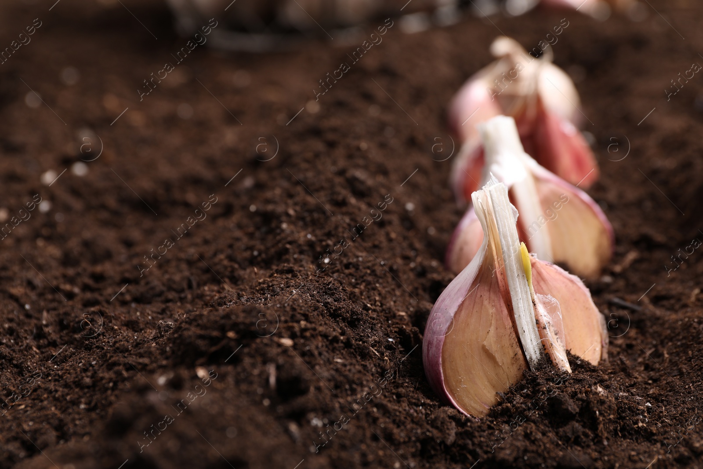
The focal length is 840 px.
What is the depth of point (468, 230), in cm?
19.7
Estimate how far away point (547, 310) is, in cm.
17.4
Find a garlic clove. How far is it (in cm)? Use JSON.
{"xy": [483, 316], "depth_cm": 16.9}
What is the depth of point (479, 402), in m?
0.169
